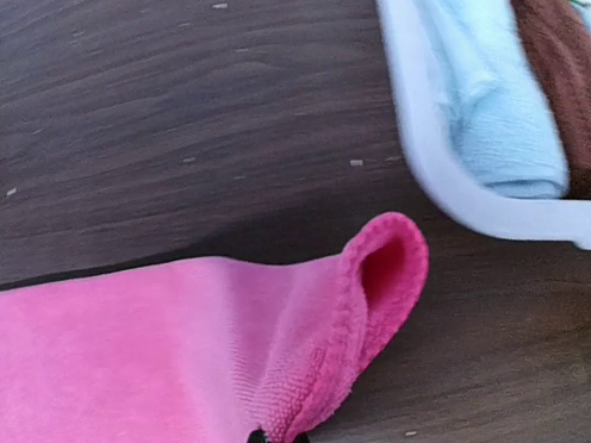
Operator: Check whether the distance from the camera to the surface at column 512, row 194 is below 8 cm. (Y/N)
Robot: N.
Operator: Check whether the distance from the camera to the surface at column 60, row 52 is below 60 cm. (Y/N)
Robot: Y.
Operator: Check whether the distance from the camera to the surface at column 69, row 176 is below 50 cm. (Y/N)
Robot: Y.
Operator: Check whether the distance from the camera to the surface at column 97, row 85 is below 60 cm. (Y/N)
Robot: Y.
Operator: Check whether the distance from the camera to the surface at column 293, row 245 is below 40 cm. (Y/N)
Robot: Y.
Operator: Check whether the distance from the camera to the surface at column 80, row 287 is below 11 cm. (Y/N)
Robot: N.
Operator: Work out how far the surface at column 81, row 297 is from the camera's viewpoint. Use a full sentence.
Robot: Looking through the camera, the surface at column 81, row 297 is about 23.1 cm away.
